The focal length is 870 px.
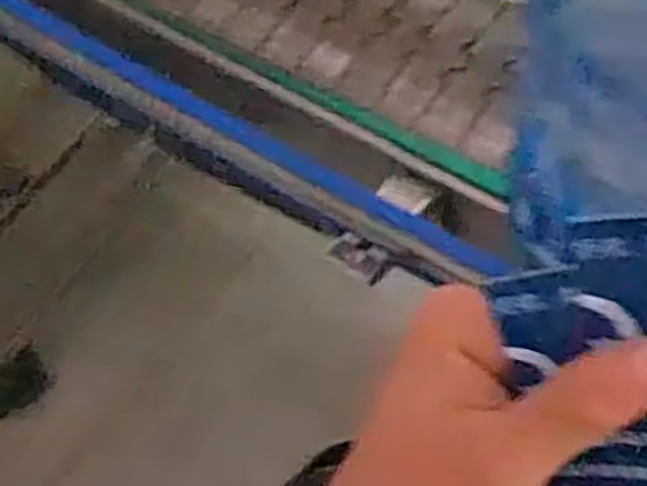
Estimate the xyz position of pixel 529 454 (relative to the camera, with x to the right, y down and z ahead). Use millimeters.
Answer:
(55, 57, 224)

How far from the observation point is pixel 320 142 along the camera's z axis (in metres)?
0.785

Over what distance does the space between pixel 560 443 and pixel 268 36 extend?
602mm

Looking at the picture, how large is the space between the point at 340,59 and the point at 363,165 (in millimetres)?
96

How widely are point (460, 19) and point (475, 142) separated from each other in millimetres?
116

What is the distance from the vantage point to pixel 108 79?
0.834m

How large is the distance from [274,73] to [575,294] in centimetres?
57.4

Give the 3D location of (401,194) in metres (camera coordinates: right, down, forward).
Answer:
(0.059, -0.036, 0.650)

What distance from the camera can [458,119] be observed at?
69.7 cm

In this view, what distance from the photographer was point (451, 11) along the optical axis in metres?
0.745

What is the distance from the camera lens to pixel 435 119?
0.696 m

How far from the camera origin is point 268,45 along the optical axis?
764 mm

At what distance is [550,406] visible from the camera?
0.219m

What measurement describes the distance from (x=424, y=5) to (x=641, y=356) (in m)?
0.586

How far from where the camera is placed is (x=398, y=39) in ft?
2.437

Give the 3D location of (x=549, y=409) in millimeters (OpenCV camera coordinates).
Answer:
(59, 44, 219)

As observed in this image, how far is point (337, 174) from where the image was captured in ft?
2.619
